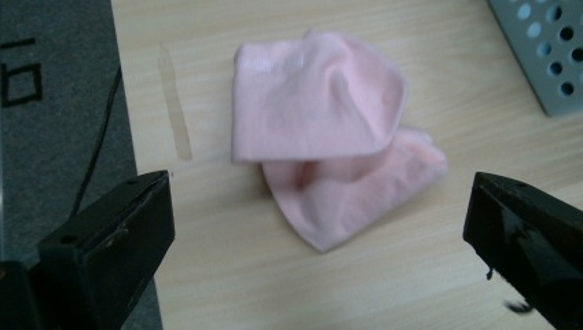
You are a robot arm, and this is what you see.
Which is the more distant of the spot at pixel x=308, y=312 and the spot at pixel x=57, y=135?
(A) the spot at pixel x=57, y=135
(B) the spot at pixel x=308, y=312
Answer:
(A)
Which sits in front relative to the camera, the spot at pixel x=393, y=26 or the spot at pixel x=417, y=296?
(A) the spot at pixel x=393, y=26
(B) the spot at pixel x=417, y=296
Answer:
(B)
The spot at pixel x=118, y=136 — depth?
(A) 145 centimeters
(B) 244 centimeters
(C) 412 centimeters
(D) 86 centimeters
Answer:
(D)
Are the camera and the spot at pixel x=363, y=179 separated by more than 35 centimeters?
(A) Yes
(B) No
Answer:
(B)
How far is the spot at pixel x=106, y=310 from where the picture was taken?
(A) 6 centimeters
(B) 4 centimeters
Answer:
(A)
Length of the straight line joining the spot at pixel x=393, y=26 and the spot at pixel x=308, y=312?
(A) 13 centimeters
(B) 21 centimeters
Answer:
(B)
